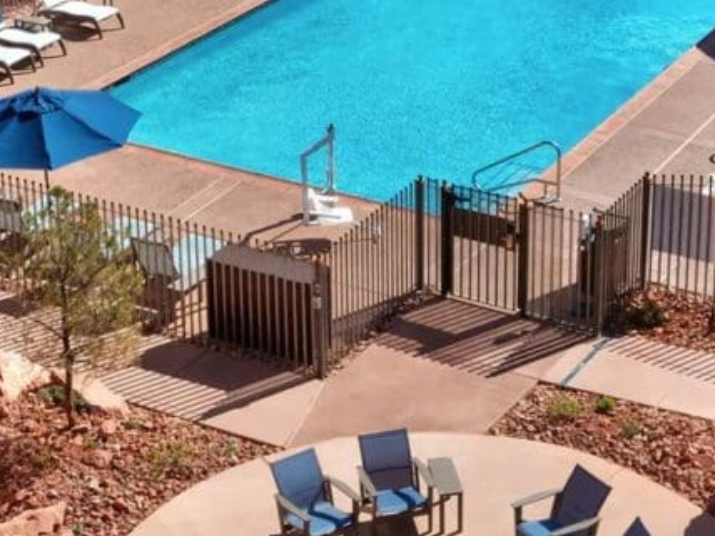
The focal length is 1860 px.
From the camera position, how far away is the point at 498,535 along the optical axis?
16.6 metres

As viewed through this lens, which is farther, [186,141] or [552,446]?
[186,141]

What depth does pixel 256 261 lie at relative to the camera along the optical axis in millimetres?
19975

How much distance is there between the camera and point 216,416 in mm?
18858

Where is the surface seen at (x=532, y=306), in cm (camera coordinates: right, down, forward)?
(197, 43, 2089)

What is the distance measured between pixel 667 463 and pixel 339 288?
472 cm

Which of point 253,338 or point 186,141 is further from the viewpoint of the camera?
point 186,141

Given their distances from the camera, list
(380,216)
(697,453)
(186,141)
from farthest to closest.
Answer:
(186,141) > (380,216) > (697,453)

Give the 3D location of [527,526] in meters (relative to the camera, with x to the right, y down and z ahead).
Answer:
(1.47, 2.24, 16.15)

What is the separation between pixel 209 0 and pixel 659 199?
1189cm

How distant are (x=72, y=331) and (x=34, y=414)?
979mm

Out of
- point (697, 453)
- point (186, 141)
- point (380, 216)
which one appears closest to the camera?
point (697, 453)

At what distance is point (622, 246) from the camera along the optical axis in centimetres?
2055

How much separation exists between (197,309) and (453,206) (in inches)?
123

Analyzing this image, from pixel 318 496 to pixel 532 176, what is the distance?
971cm

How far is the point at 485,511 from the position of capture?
17.0 m

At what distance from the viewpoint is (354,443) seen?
18296 mm

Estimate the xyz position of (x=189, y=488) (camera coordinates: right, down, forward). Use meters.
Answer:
(-1.57, 2.06, 17.54)

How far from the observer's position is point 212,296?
20.2m

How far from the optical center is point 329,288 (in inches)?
776

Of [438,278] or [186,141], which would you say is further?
[186,141]

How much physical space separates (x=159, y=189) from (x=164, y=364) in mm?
5111

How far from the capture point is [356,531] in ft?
54.7
